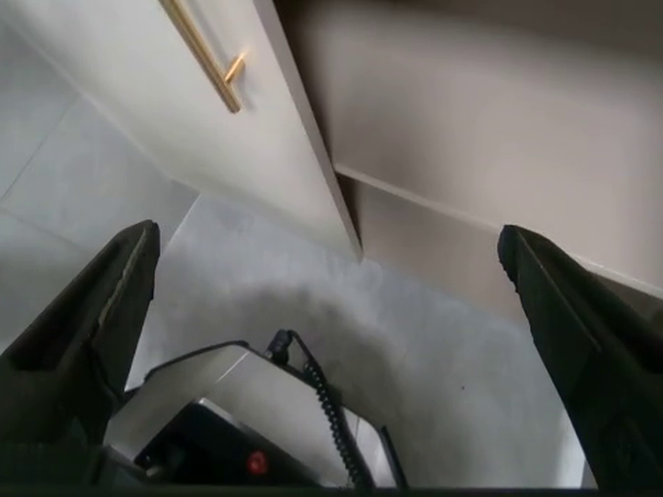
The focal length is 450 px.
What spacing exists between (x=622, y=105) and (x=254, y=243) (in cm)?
64.1

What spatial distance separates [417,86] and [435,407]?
1.682ft

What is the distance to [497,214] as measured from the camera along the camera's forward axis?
0.46 meters

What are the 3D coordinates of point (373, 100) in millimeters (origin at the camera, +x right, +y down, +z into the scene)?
(48, -173, 529)

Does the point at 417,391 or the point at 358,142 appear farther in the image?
the point at 417,391

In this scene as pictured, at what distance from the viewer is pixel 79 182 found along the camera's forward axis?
70.0cm

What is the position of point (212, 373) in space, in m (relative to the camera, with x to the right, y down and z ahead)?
(-0.170, 0.178, 0.628)

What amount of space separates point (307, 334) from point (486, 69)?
1.755ft

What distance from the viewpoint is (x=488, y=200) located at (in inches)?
18.56

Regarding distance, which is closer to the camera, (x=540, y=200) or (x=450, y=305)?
(x=540, y=200)

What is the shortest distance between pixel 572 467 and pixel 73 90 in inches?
35.89

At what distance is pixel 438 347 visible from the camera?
782 mm

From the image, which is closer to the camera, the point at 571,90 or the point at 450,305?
the point at 571,90

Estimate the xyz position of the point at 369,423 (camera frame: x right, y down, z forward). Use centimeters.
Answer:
(4.7, 22.4, 58.0)

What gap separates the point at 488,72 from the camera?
0.51m

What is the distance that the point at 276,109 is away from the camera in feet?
1.25

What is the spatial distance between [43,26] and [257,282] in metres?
0.55

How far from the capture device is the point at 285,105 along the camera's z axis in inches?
14.43

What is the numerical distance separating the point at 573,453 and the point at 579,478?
3.4cm

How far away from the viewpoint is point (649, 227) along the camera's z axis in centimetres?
43.4

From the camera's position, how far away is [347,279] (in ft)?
2.79
